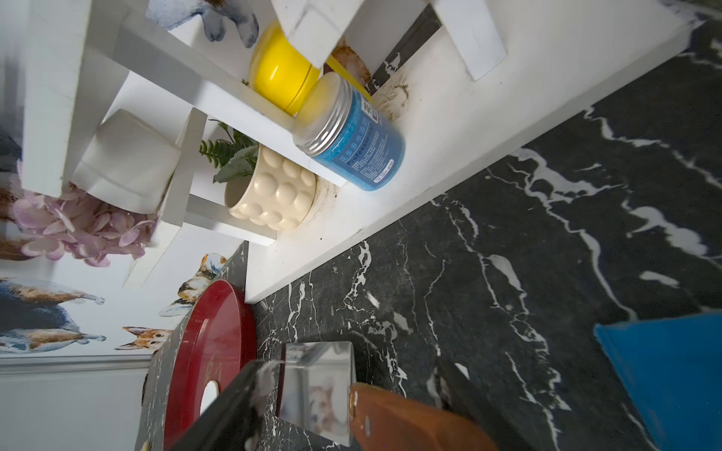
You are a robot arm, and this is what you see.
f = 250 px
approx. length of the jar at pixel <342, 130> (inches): 3.9
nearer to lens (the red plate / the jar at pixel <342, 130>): jar
